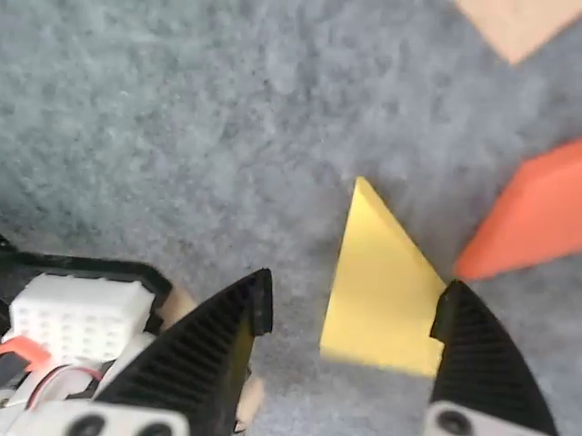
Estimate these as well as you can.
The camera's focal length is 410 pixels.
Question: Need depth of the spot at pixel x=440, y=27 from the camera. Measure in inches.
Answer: 3.5 inches.

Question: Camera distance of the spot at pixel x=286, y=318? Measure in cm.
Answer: 15.9 centimetres.

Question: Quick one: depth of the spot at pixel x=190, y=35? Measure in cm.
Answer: 9.9 centimetres.

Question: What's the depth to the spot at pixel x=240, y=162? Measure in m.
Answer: 0.118 metres.

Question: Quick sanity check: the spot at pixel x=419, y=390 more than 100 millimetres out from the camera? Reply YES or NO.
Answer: YES.

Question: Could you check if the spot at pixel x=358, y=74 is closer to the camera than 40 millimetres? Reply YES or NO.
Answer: NO.

